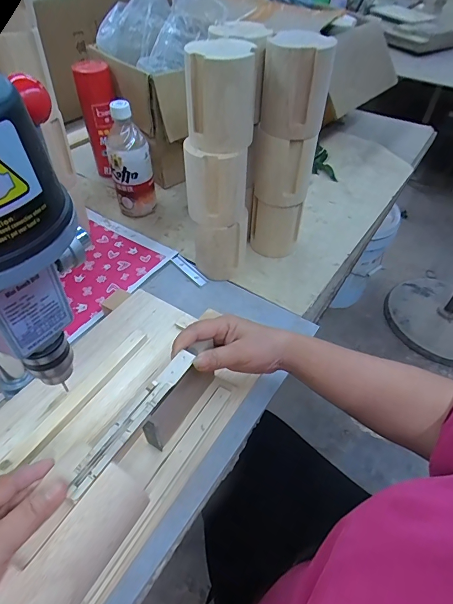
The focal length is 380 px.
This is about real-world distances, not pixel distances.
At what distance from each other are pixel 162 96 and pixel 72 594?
646 mm

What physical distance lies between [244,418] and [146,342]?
0.151 meters

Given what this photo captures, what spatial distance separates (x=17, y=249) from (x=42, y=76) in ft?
1.451

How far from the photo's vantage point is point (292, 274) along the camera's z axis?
59.7cm

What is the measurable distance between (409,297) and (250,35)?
129.7 cm

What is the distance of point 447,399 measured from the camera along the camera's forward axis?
13.44 inches

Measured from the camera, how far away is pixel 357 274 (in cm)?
133.1

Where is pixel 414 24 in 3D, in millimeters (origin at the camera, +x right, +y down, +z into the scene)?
(770, -1136, 1548)

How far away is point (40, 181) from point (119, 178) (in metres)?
0.496

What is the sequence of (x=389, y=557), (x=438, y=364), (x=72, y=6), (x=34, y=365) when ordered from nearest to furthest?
1. (x=389, y=557)
2. (x=34, y=365)
3. (x=72, y=6)
4. (x=438, y=364)

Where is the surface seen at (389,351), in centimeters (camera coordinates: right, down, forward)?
(59.6, 18.3, 138.7)

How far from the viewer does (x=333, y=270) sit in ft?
1.994

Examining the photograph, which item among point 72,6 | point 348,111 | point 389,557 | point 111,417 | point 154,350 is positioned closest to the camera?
point 389,557

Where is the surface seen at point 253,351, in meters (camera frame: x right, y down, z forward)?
(0.026, 0.048, 0.363)

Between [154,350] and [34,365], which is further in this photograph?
[154,350]

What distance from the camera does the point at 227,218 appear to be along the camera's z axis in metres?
0.510

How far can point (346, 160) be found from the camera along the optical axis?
2.668ft

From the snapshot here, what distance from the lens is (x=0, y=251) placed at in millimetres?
166

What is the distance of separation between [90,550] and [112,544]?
0.016 metres

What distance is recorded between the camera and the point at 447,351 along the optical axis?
132.7cm

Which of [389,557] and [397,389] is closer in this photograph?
[389,557]

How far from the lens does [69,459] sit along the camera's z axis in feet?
0.964

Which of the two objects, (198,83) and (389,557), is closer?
(389,557)
